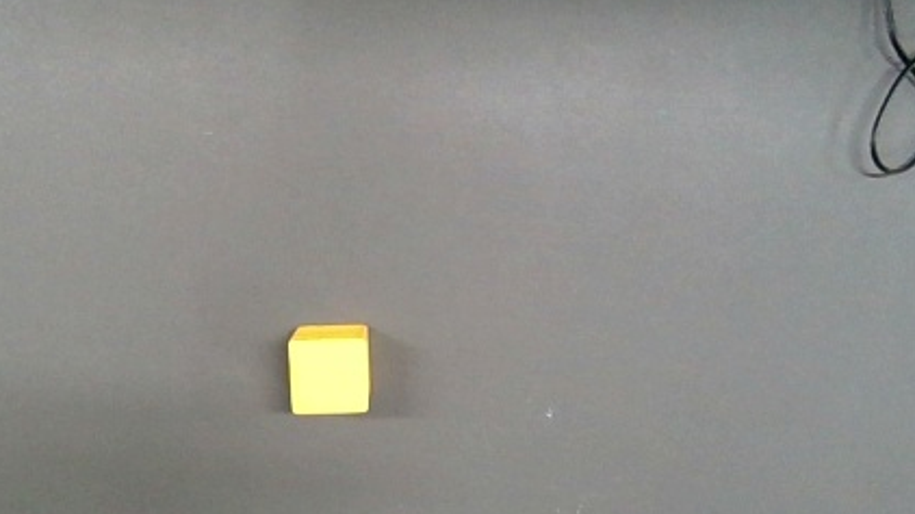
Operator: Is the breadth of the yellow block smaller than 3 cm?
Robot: no
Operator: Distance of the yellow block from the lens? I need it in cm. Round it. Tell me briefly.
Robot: The depth of the yellow block is 55 cm.
